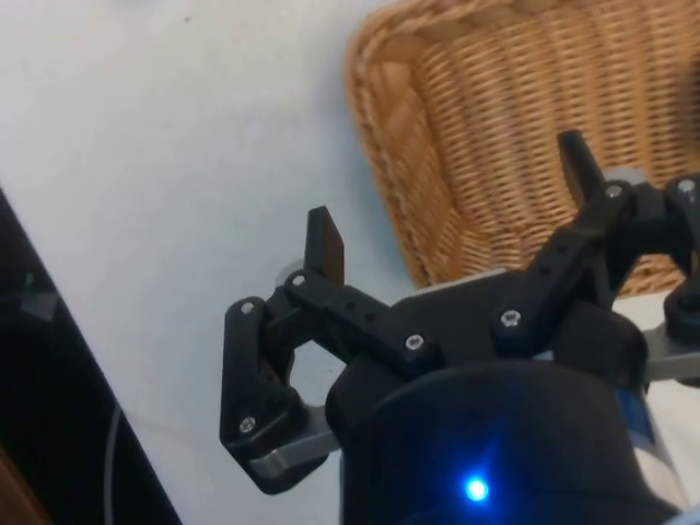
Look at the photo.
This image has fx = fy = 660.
**Camera distance of the surface at x=123, y=78? Tell me briefly.**
41.7 cm or so.

**What distance separates the surface at x=457, y=143 from the surface at x=123, y=78? Tell me briefly.**
roughly 21.1 cm

**I'd like to know the distance between the surface at x=335, y=181 and the surface at x=485, y=151. Tell me briefly.**
It's about 9.9 cm.

**Checking: how far is the surface at x=457, y=143 from my camera right now? Tell me briefly.**
It's about 39.8 cm away.

